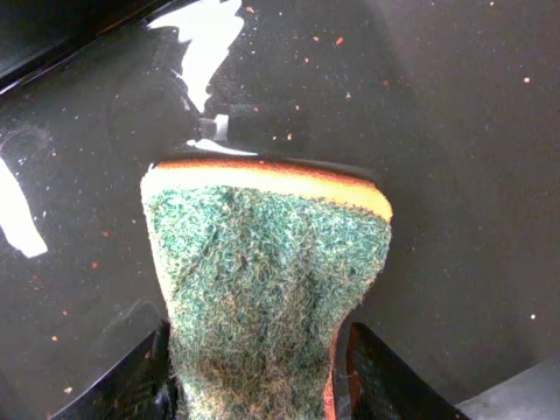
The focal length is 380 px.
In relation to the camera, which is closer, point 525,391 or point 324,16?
point 324,16

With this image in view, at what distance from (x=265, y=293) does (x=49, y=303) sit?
72 millimetres

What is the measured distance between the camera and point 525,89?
107mm

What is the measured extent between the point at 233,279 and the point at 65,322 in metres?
0.066

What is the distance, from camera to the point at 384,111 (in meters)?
0.106

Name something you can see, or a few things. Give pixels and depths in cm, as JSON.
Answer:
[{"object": "black tray floor", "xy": [475, 152], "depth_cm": 10.9}, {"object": "green-and-orange sponge", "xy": [264, 257], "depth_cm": 7.9}]

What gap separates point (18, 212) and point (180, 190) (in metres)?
0.061

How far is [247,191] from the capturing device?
0.076m

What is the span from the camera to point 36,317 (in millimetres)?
109

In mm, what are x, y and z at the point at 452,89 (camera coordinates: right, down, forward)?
(48, -33, 106)

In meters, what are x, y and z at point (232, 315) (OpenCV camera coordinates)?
(-0.010, 0.022, 0.080)

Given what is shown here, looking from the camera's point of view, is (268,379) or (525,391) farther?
(525,391)

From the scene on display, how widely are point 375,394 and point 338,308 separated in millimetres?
18

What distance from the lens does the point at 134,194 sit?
105 mm

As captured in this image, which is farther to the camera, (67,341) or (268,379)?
(67,341)

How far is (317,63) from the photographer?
103mm

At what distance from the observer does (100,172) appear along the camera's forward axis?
0.104 meters

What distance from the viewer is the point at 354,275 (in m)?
0.082
